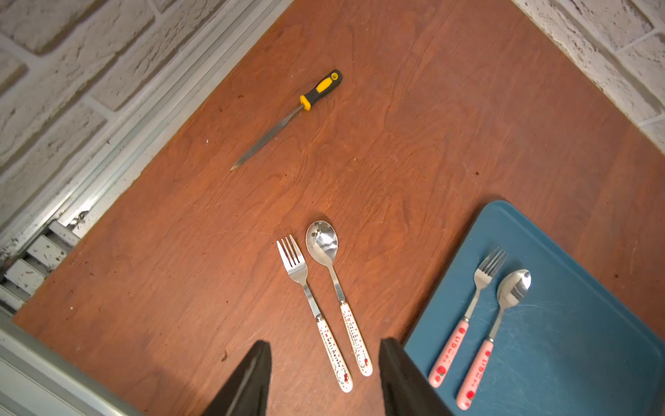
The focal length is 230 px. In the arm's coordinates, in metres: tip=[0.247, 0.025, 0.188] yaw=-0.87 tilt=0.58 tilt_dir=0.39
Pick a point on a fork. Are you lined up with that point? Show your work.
Fork: at (289, 252)
Where the gripper would land: (297, 270)
Error right in the image ~ -0.009 m
Error up in the image ~ 0.020 m
Image right, in the arm's axes = (cos(yaw), sin(yaw)) = (cos(-0.87), sin(-0.87)) = (0.645, -0.764)
Image up, in the arm's axes = (-sin(yaw), cos(yaw)) = (0.764, 0.645)
Move = error right * image right + error up * image up = -0.009 * (0.645, -0.764) + 0.020 * (0.764, 0.645) = (0.009, 0.020) m
New position = tip + move = (0.247, 0.025) + (0.009, 0.020) = (0.256, 0.045) m
Length of the move = sqrt(0.009**2 + 0.020**2) = 0.022 m
Lined up (within 0.02 m)? 0.022 >= 0.02, so no
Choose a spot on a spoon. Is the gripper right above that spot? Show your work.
Spoon: at (322, 237)
Where the gripper would land: (297, 270)
Error right in the image ~ 0.027 m
Error up in the image ~ 0.036 m
Image right, in the arm's axes = (cos(yaw), sin(yaw)) = (cos(-0.87), sin(-0.87)) = (0.645, -0.764)
Image up, in the arm's axes = (-sin(yaw), cos(yaw)) = (0.764, 0.645)
Move = error right * image right + error up * image up = 0.027 * (0.645, -0.764) + 0.036 * (0.764, 0.645) = (0.045, 0.003) m
New position = tip + move = (0.247, 0.025) + (0.045, 0.003) = (0.292, 0.028) m
Length of the move = sqrt(0.045**2 + 0.003**2) = 0.045 m
Lined up (within 0.02 m)? 0.045 >= 0.02, so no
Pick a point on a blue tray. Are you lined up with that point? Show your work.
Blue tray: at (576, 360)
Where the gripper would land: (297, 270)
Error right in the image ~ 0.393 m
Error up in the image ~ -0.129 m
Image right, in the arm's axes = (cos(yaw), sin(yaw)) = (cos(-0.87), sin(-0.87)) = (0.645, -0.764)
Image up, in the arm's axes = (-sin(yaw), cos(yaw)) = (0.764, 0.645)
Move = error right * image right + error up * image up = 0.393 * (0.645, -0.764) + (-0.129) * (0.764, 0.645) = (0.155, -0.383) m
New position = tip + move = (0.247, 0.025) + (0.155, -0.383) = (0.402, -0.358) m
Length of the move = sqrt(0.155**2 + (-0.383)**2) = 0.413 m
Lined up (within 0.02 m)? 0.413 >= 0.02, so no
